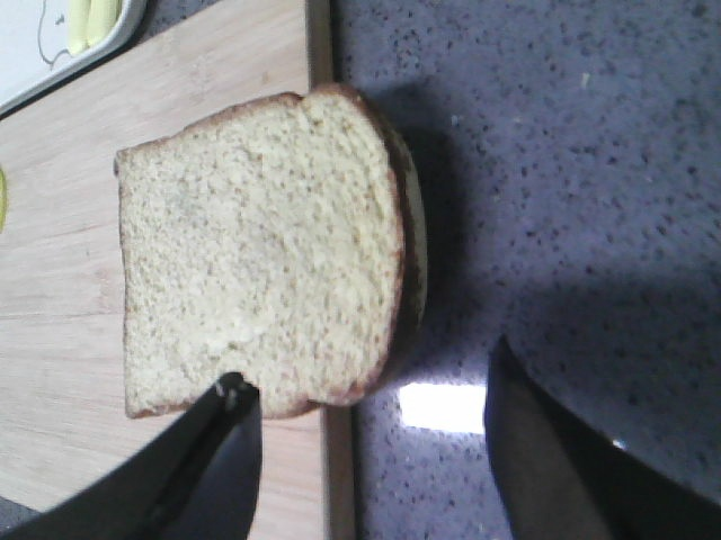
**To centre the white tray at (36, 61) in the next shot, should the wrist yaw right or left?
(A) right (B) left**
B

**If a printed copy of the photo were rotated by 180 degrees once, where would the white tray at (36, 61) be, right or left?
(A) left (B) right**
B

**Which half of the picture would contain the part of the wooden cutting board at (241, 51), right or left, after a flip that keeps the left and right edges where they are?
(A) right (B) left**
B

